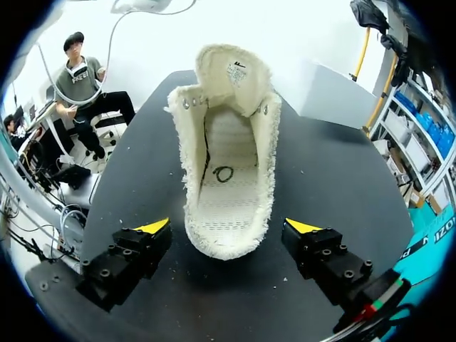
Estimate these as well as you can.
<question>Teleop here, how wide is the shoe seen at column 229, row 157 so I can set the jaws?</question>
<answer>3.1 in</answer>
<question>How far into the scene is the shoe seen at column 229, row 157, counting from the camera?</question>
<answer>7.7 in</answer>
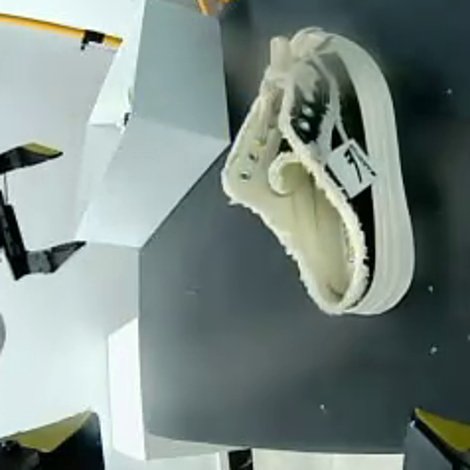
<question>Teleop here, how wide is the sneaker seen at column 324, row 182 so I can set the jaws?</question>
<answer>5.4 in</answer>
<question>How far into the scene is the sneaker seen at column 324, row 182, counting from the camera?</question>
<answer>10.0 in</answer>
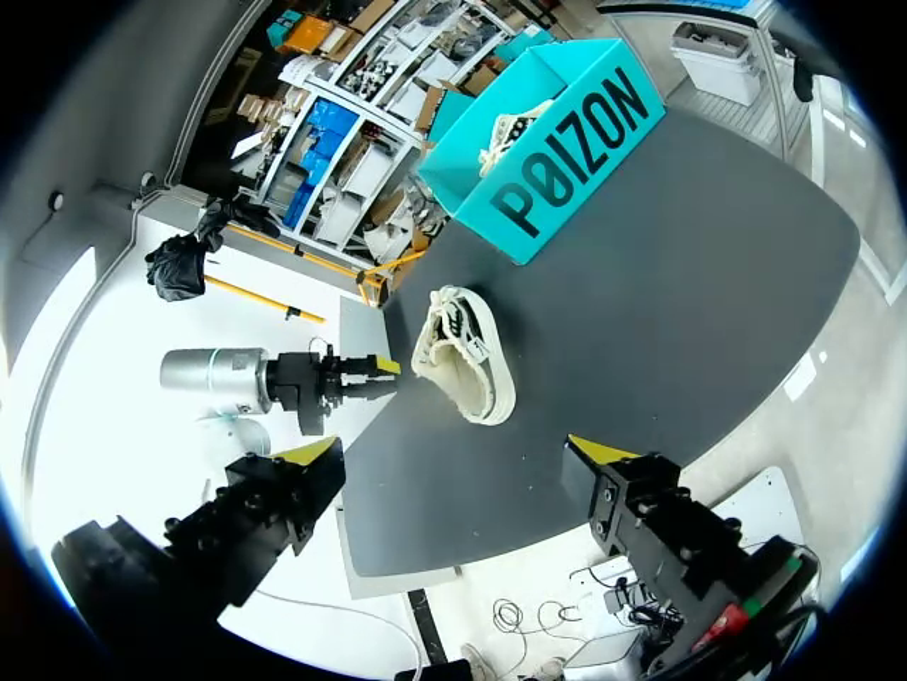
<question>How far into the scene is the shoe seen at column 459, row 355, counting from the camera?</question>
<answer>16.6 in</answer>
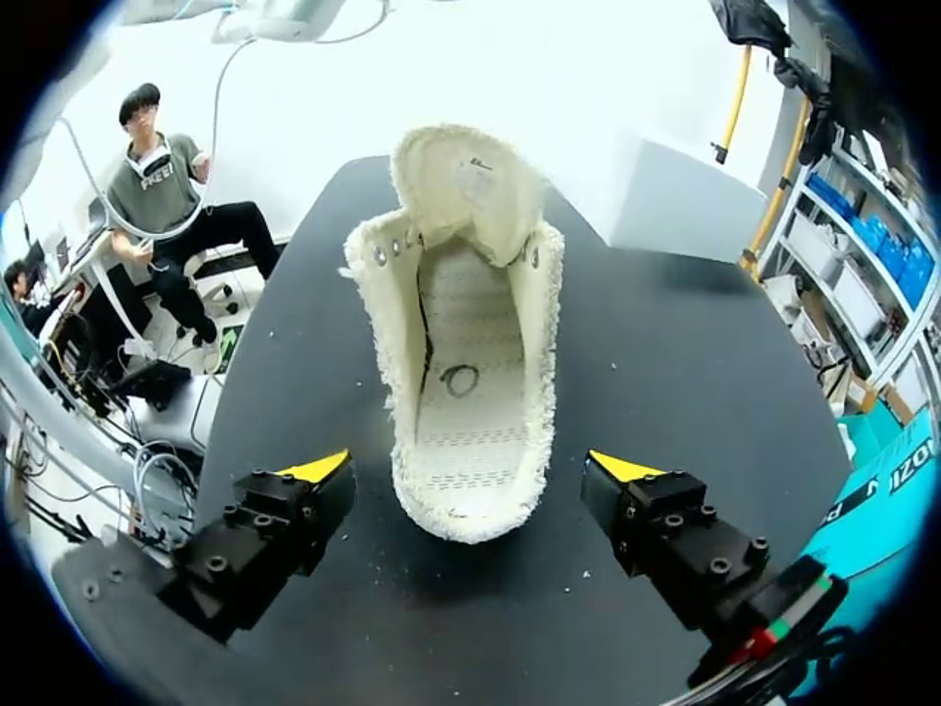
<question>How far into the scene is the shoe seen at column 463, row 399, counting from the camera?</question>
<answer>7.2 in</answer>
